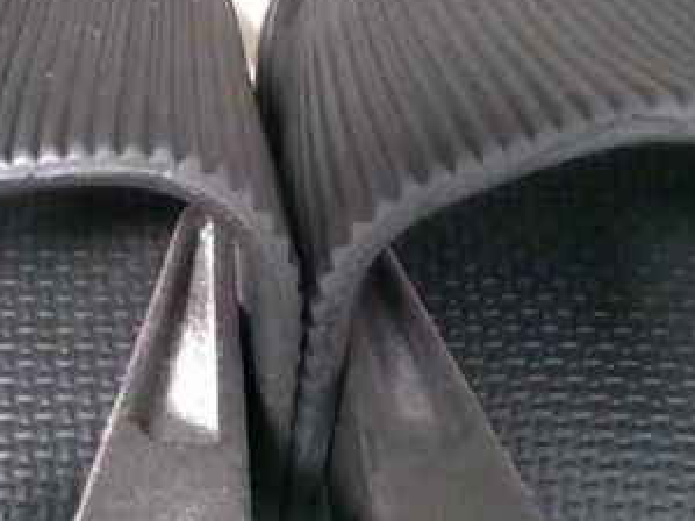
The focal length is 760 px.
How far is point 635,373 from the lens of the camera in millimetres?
158

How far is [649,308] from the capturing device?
0.539ft

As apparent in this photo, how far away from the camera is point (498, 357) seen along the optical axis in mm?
159

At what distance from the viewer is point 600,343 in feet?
0.530
